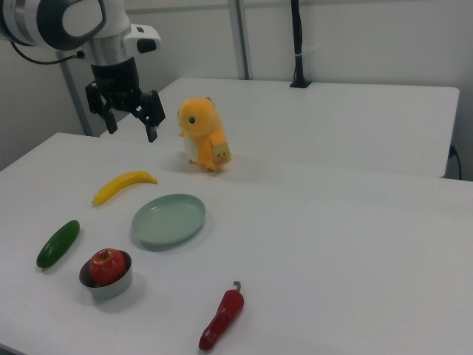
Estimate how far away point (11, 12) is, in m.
0.62
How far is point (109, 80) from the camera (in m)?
0.77
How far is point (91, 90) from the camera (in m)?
0.83
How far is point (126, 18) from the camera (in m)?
0.73
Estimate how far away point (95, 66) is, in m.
0.77
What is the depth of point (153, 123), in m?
0.82
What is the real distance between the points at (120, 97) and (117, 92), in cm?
3.6
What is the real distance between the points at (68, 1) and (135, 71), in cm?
19.2
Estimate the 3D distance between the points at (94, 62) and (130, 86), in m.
0.07
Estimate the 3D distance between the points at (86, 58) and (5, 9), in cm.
14.4
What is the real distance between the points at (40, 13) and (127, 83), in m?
0.20
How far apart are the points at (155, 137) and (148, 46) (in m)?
0.17
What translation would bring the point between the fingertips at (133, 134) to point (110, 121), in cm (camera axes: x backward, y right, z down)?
0.5, -4.4, -2.6
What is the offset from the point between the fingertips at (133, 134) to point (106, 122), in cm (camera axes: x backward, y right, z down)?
1.0, -4.9, -2.3
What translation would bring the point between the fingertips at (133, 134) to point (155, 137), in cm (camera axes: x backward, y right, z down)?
2.9, 4.9, 0.7
